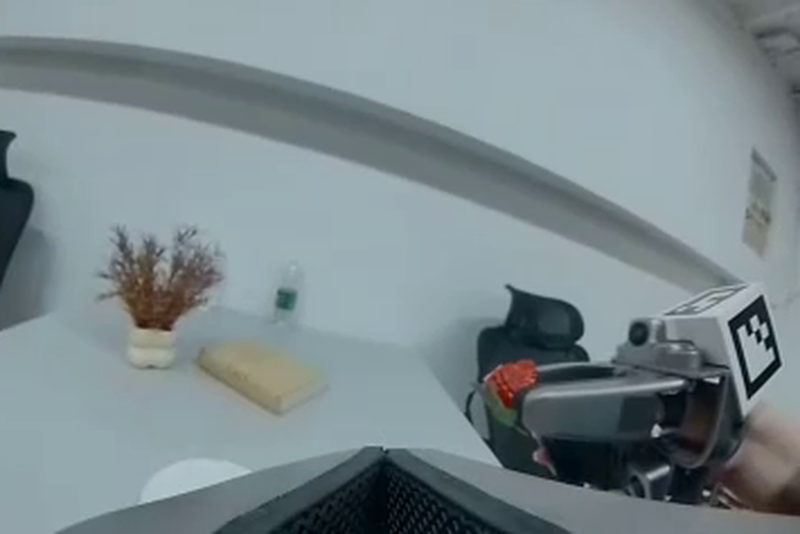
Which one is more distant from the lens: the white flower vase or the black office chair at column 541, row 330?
The black office chair

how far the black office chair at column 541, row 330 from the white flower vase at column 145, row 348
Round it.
1.08 meters

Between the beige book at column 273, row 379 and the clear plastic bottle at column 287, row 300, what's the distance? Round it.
0.46 meters

